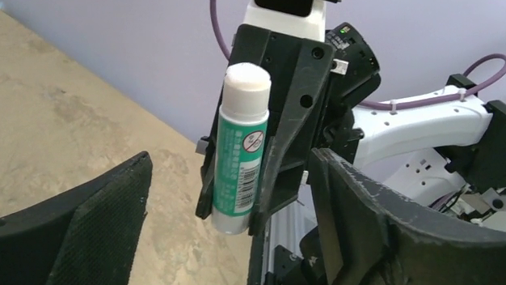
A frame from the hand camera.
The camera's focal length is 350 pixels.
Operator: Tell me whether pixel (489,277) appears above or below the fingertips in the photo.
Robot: In the photo, pixel (489,277) is below the fingertips.
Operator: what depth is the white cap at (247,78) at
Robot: Roughly 0.127 m.
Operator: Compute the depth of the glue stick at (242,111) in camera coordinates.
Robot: Close to 0.131 m.
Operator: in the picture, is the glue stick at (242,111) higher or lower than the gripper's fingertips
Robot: The glue stick at (242,111) is higher in the picture.
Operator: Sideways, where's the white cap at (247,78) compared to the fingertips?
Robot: Roughly 0.006 m to the right for the white cap at (247,78).
